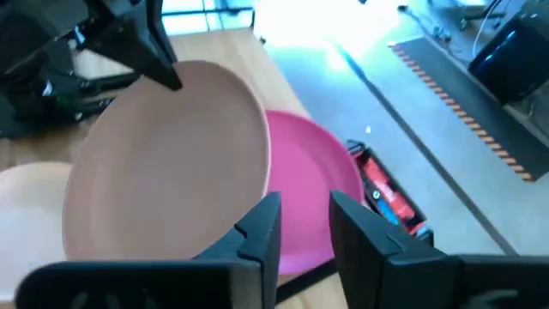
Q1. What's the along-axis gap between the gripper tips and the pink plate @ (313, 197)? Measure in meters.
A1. 0.194 m

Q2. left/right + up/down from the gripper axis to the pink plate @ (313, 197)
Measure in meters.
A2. 0.028 m to the right, 0.106 m down

